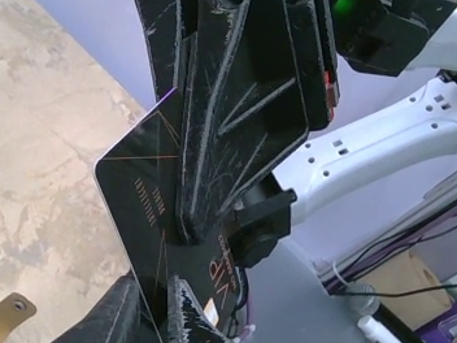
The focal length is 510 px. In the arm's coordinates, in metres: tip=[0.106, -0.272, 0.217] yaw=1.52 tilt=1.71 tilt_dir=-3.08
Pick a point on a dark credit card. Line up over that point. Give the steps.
Dark credit card: at (138, 172)
Spot straight below the gripper: (151, 289)
Gap right in the picture ≈ -0.025 m
Gap up in the picture ≈ 0.012 m
Picture right, in the arm's axes = (cos(yaw), sin(yaw)) = (cos(1.52), sin(1.52)) = (0.051, 0.999)
Picture up, in the arm's axes = (-sin(yaw), cos(yaw)) = (-0.999, 0.051)
Move = gap right · picture right + gap up · picture up = -0.025 · (0.051, 0.999) + 0.012 · (-0.999, 0.051) = (-0.013, -0.024) m
Target = tip + move = (0.106, -0.272) + (-0.013, -0.024) = (0.093, -0.296) m
Length of the move = √((-0.013)² + (-0.024)²) = 0.027 m
Lined up before moving (within 0.02 m)? 0.027 ≥ 0.02, so no
